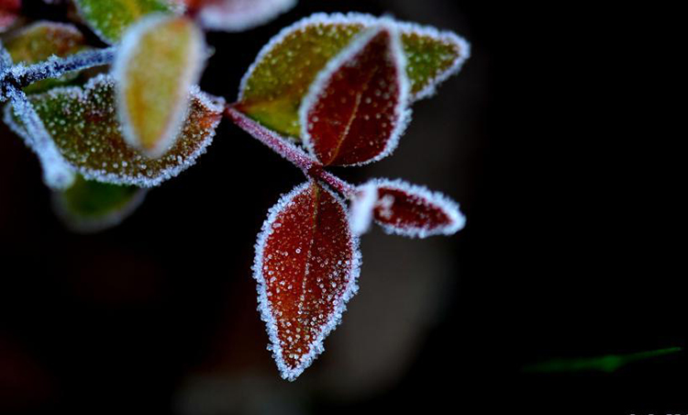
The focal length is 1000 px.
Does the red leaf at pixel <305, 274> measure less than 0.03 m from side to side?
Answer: Yes.
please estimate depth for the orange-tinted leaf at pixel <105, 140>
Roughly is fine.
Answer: 12 cm.
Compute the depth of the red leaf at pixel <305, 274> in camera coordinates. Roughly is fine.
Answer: 12 cm.
